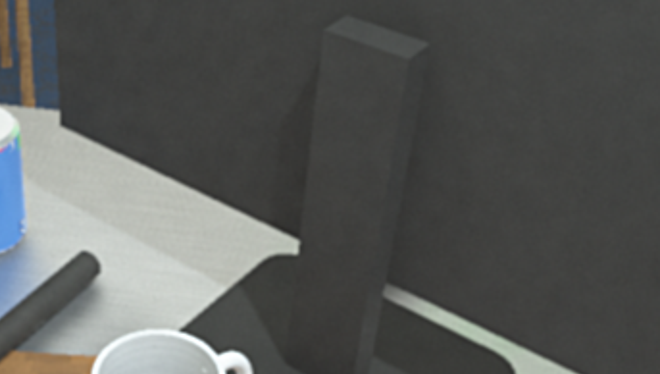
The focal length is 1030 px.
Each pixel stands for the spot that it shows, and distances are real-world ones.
The distance of the point at (647, 62) from the point at (424, 307) is about 35 centimetres.
Measured from the camera, the point at (249, 371) is 66 centimetres away.
The point at (480, 292) and the point at (558, 132) sit about 13 centimetres from each other.
The point at (480, 292) has a depth from the camera of 67 centimetres.
